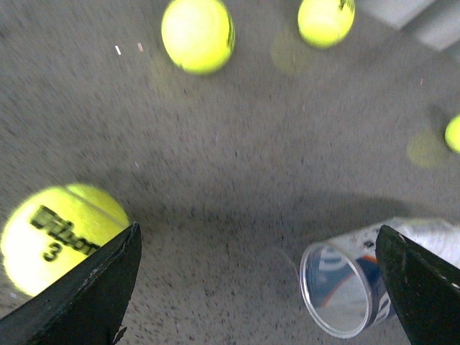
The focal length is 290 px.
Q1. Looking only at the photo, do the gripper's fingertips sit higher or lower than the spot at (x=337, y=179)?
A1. The gripper's fingertips are lower in the photo.

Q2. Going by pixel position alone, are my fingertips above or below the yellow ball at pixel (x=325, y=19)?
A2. The fingertips appear below the yellow ball at pixel (x=325, y=19) in the 2D image.

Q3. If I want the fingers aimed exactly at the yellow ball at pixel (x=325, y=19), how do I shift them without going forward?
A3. Slide 107 millimetres to the right and 62 millimetres up.

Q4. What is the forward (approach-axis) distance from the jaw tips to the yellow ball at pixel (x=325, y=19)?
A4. The yellow ball at pixel (x=325, y=19): 314 millimetres.

